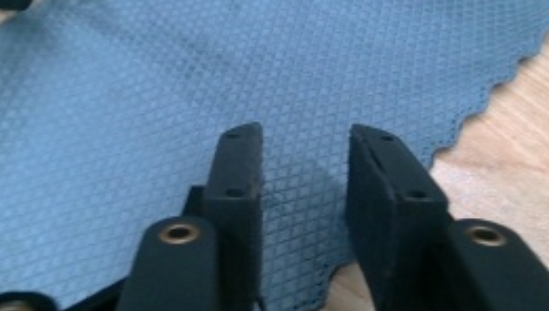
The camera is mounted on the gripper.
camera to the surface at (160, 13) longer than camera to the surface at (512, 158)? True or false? True
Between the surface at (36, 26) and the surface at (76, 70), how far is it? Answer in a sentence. The estimated distance from the surface at (36, 26) to the surface at (76, 70) is 2.2 cm.
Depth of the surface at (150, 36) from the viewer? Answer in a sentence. The depth at the surface at (150, 36) is 13.8 cm.
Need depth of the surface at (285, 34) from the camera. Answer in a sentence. Along the camera's viewing axis, the surface at (285, 34) is 14.0 cm out.
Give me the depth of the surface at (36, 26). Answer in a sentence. The surface at (36, 26) lies at roughly 13.8 cm from the camera.
